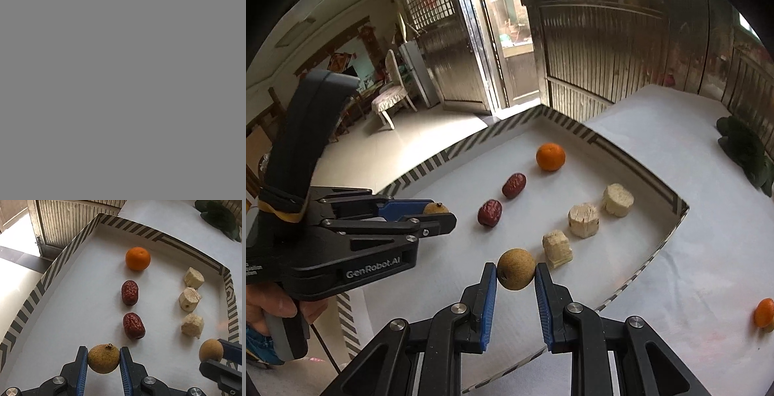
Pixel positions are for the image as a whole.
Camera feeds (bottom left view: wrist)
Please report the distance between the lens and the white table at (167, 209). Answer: The white table at (167, 209) sits about 34.3 cm away.
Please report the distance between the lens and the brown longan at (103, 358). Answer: The brown longan at (103, 358) sits about 10.4 cm away.
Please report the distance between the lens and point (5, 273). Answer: Point (5, 273) sits about 104.5 cm away.
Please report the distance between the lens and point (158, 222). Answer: Point (158, 222) sits about 29.0 cm away.
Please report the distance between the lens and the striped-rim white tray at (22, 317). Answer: The striped-rim white tray at (22, 317) sits about 11.6 cm away.
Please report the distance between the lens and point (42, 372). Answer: Point (42, 372) sits about 11.9 cm away.
